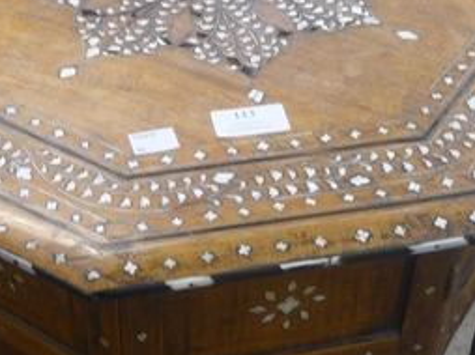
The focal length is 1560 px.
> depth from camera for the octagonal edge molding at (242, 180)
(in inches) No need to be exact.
38
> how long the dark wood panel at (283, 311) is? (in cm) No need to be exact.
15
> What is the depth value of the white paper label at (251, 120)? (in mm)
999
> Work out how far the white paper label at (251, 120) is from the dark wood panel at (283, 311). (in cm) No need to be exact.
12
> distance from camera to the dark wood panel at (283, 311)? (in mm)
984
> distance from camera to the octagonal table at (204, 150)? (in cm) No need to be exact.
98
